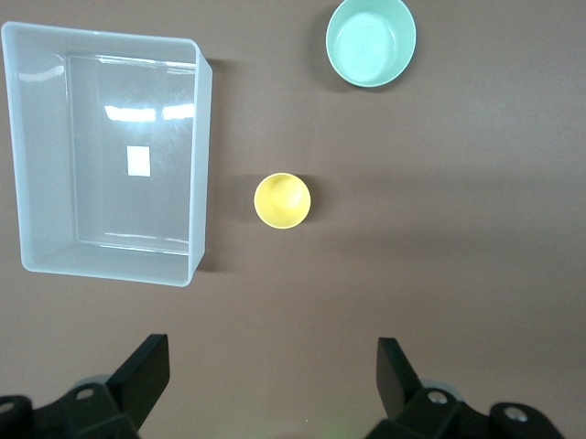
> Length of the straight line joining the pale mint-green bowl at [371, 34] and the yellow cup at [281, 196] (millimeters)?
about 270 mm
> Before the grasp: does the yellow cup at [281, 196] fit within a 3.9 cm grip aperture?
no
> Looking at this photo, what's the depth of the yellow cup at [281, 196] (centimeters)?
about 55.5 cm
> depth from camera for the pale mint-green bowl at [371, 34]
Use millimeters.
about 510 mm
